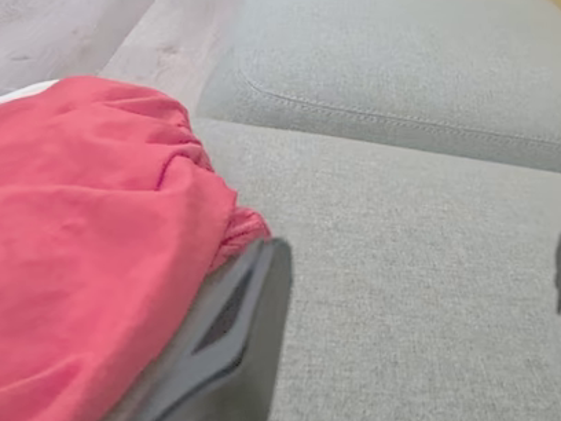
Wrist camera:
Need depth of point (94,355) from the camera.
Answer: Roughly 235 mm from the viewpoint.
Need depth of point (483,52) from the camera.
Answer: Roughly 729 mm from the viewpoint.
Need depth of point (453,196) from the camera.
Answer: Roughly 412 mm from the viewpoint.
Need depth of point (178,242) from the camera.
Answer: Roughly 267 mm from the viewpoint.
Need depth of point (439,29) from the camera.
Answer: Roughly 770 mm from the viewpoint.
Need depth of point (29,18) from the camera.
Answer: Roughly 1643 mm from the viewpoint.
